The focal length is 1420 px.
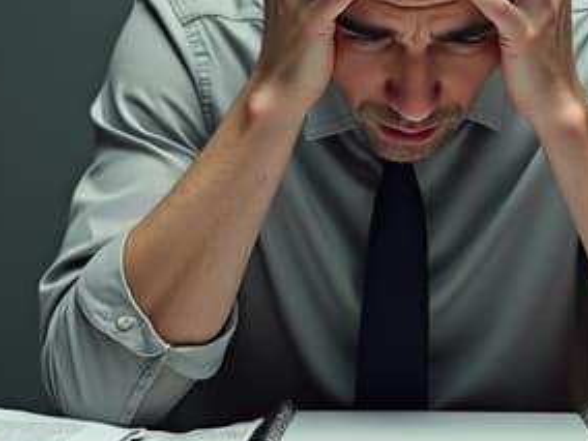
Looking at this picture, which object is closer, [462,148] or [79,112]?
[462,148]

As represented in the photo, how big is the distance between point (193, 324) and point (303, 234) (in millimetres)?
244

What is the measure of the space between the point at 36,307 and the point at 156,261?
6.66 feet

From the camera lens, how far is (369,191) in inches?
58.1

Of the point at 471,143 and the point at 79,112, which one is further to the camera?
the point at 79,112

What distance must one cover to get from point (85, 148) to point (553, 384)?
1892 mm

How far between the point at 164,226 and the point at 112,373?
0.14 metres

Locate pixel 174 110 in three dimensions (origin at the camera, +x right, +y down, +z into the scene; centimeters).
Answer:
(-12, -11, 149)

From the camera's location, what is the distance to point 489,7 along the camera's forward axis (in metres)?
1.26

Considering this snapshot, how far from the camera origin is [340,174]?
1.48 metres

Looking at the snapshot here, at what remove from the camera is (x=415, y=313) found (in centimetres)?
136

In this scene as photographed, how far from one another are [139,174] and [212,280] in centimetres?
20

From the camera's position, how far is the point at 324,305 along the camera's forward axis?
1.50 meters

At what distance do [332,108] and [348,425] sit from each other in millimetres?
378

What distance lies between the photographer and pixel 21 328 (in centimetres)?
328

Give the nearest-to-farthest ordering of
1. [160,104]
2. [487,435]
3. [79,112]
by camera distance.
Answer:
[487,435], [160,104], [79,112]

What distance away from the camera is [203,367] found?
1.29 metres

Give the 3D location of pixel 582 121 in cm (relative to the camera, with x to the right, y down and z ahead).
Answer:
(26, -9, 126)

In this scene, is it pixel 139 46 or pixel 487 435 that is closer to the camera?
pixel 487 435

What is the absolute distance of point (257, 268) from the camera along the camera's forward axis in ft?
4.96

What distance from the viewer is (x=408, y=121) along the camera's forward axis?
4.29 feet

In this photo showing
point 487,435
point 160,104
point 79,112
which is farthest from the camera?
point 79,112

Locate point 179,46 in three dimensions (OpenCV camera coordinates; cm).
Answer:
(-12, -18, 150)
